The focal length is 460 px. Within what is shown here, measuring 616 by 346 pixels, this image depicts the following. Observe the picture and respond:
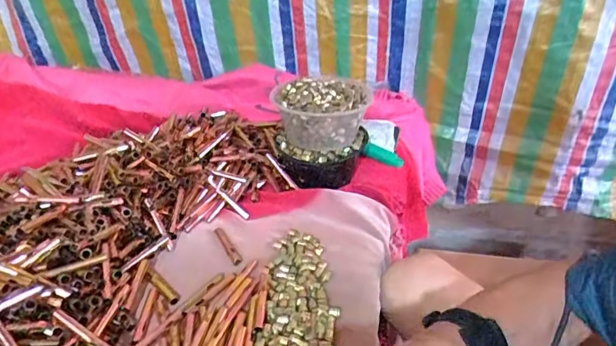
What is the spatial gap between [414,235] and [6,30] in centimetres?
108.3

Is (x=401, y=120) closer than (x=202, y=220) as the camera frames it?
No

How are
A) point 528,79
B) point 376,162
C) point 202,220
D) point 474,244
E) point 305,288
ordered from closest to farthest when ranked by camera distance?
1. point 305,288
2. point 202,220
3. point 376,162
4. point 528,79
5. point 474,244

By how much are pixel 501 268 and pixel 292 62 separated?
26.87 inches

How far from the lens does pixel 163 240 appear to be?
653mm

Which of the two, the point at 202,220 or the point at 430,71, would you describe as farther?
the point at 430,71

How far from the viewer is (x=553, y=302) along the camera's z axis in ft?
1.28

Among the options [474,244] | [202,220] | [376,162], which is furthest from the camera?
[474,244]

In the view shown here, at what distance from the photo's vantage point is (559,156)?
100.5 centimetres

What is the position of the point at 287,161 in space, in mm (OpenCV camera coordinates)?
(-34, -19, 771)

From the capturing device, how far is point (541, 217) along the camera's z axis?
124.5cm

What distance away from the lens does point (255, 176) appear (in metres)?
0.79

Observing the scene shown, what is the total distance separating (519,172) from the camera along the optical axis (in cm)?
104.1

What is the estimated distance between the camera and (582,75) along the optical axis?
93.4 centimetres

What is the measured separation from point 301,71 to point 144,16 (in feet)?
1.18

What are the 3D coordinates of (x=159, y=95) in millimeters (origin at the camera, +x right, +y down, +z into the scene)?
(-327, -170, 1001)

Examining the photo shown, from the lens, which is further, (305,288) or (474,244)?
(474,244)

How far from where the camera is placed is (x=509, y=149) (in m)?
1.05

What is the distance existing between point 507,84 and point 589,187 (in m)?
0.31

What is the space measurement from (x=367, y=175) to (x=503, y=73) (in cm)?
41.4

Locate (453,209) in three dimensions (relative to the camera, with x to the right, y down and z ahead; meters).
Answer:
(0.399, 0.099, 1.248)

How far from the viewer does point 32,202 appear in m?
0.61

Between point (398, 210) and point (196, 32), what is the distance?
1.969ft
